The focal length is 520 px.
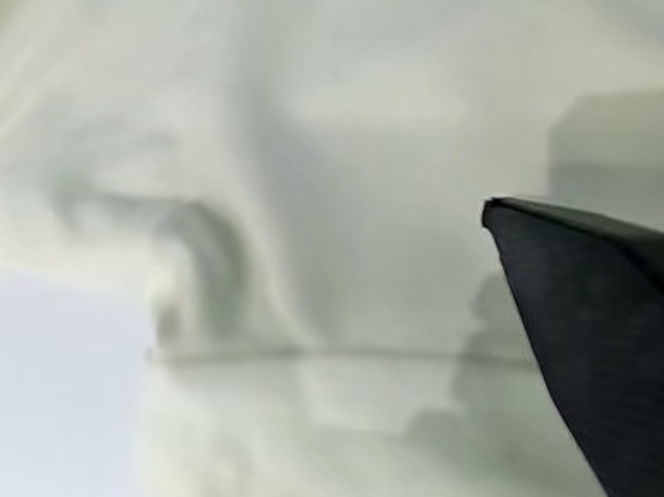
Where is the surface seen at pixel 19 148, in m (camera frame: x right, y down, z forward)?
(-0.132, -0.042, 0.204)

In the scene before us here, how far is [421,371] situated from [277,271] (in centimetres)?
4.4

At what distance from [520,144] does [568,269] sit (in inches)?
2.10

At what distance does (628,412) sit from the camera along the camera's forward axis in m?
0.071

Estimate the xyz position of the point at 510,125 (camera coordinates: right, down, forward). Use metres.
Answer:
(0.042, -0.030, 0.128)

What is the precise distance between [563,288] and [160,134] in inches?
5.34

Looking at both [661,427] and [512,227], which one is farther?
[512,227]

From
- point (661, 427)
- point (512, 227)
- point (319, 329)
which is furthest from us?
point (319, 329)

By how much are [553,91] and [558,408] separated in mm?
76

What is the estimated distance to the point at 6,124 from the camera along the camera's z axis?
21.5 cm

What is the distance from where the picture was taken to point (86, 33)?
0.210 m

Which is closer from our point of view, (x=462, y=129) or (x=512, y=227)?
(x=512, y=227)

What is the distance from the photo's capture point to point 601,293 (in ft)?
0.245

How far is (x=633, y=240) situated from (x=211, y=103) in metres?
0.129

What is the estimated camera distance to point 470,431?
115 mm

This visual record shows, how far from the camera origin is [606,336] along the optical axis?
74 millimetres

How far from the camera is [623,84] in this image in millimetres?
121

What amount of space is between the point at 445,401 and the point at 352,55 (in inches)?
3.78

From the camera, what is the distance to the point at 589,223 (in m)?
0.080

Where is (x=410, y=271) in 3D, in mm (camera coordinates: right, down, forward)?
(19, 5, 129)

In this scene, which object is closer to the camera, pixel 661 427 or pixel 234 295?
pixel 661 427

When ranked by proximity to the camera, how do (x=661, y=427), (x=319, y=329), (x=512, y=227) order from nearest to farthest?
1. (x=661, y=427)
2. (x=512, y=227)
3. (x=319, y=329)

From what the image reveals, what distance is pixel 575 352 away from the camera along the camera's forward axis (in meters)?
0.081
